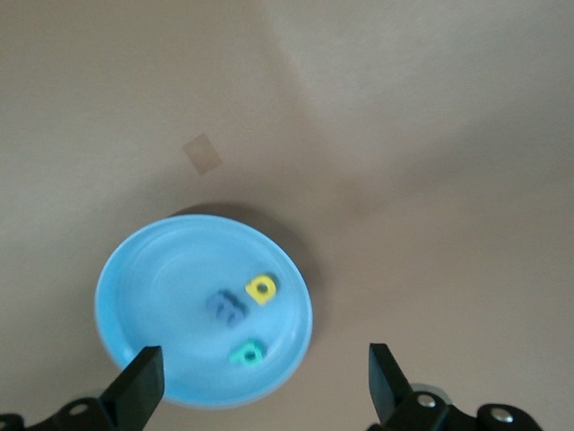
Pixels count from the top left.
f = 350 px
The estimated distance from the blue plate near (x=153, y=287) to the spot at (x=544, y=78) is 39 cm.
Comparing how far the spot at (x=544, y=78) and the spot at (x=357, y=352) are from the camera, the nearer is the spot at (x=544, y=78).
The depth at the blue plate near (x=153, y=287) is 33 cm.
